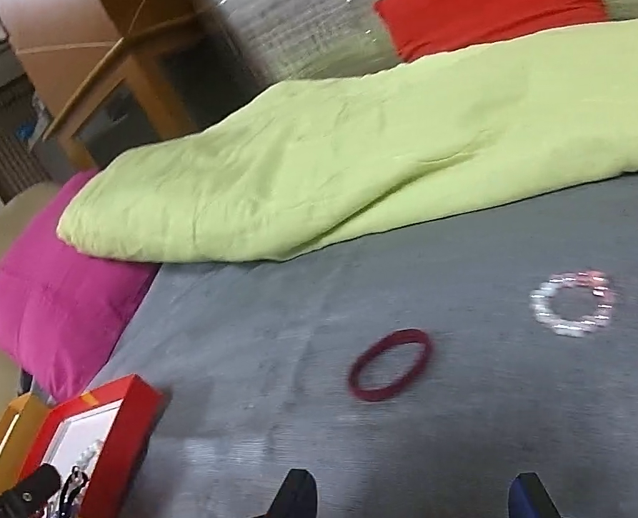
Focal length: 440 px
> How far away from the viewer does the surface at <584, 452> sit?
136 millimetres
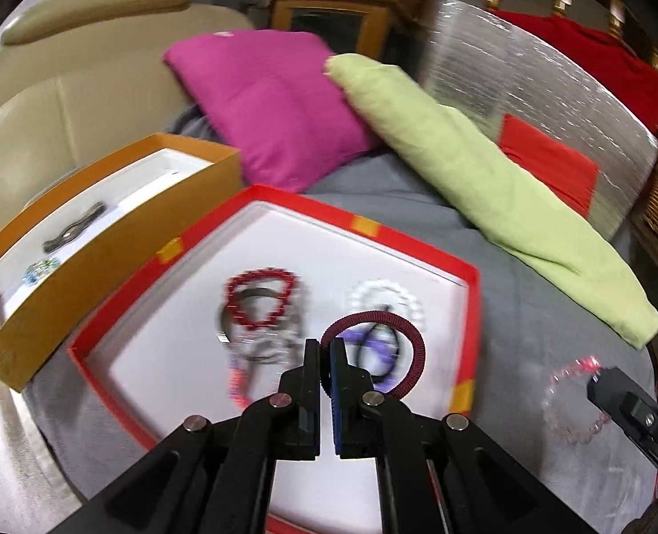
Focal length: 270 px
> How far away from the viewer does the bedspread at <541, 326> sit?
270 millimetres
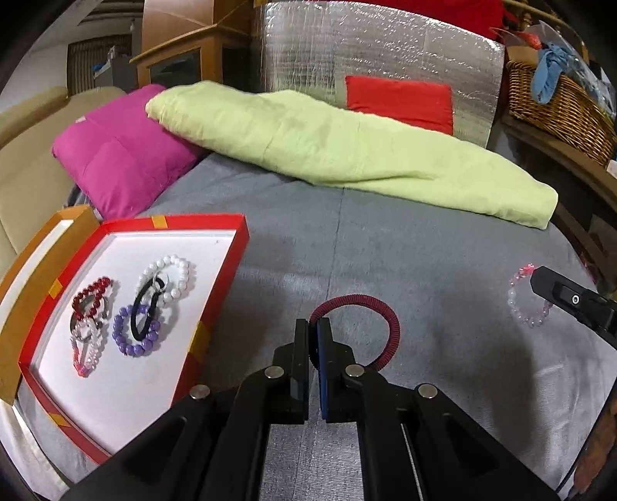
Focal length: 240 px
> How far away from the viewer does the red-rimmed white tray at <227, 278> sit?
203 millimetres
